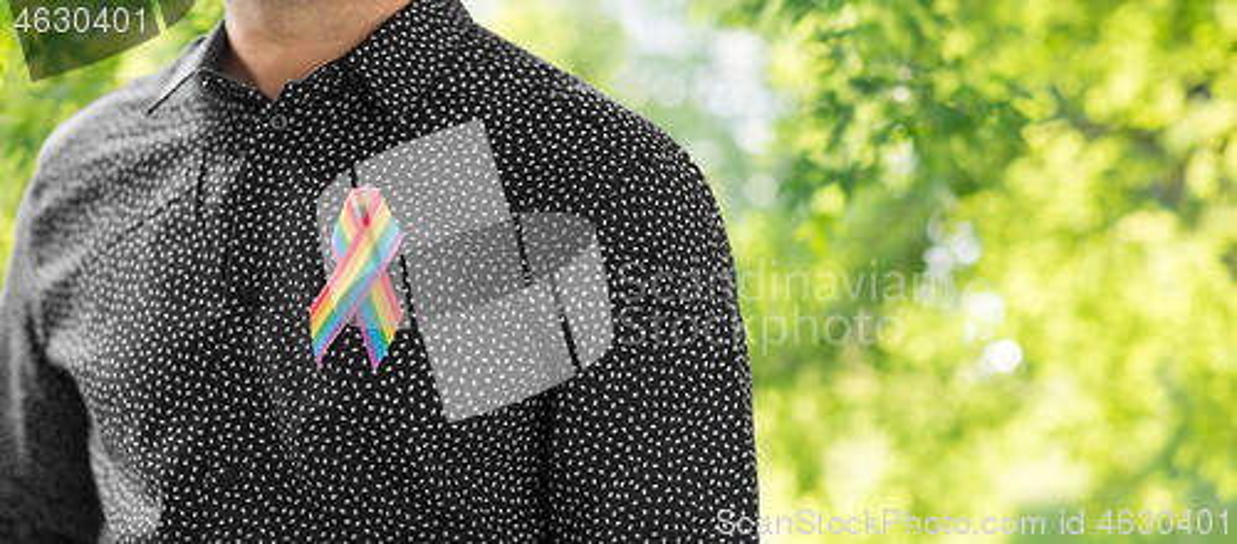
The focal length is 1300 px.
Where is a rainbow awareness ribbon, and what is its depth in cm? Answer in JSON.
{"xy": [359, 278], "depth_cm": 81.5}
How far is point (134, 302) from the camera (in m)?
0.852
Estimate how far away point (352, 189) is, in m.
0.820
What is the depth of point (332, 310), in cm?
80.7
